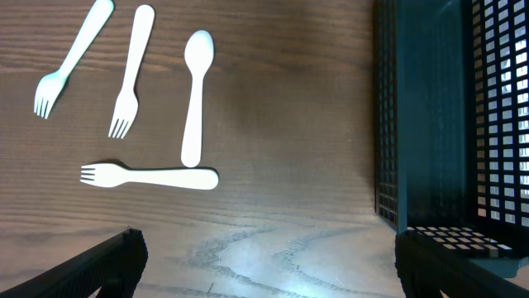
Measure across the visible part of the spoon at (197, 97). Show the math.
Real span ≈ 15.8 cm
Opposite edges: (195, 166), (199, 31)
Span in the image = √((199 - 195)² + (166 - 31)²) = 135 px
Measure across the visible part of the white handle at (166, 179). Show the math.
Real span ≈ 10.4 cm
Opposite edges: (128, 179), (218, 179)
Span in the image = 218 - 128 = 90 px
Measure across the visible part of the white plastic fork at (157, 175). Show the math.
Real span ≈ 16.0 cm
Opposite edges: (81, 174), (218, 177)
Span in the image = √((218 - 81)² + (177 - 174)²) = 137 px
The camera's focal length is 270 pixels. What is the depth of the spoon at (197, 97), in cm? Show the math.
Depth = focal length · real span / span in the image = 270 · 15.8 / 135 = 31.6 cm
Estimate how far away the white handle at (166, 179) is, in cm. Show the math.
Depth = focal length · real span / span in the image = 270 · 10.4 / 90 = 31.2 cm
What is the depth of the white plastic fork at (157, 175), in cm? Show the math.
Depth = focal length · real span / span in the image = 270 · 16.0 / 137 = 31.5 cm
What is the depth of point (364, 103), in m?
0.311
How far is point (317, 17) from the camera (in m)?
0.317
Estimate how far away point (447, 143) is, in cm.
30.5
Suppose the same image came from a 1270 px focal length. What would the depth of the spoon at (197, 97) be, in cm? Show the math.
Depth = focal length · real span / span in the image = 1270 · 15.8 / 135 = 148.6 cm
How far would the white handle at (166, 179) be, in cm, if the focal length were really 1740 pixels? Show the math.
Depth = focal length · real span / span in the image = 1740 · 10.4 / 90 = 201.1 cm
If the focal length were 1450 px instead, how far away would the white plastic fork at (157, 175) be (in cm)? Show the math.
Depth = focal length · real span / span in the image = 1450 · 16.0 / 137 = 169.3 cm
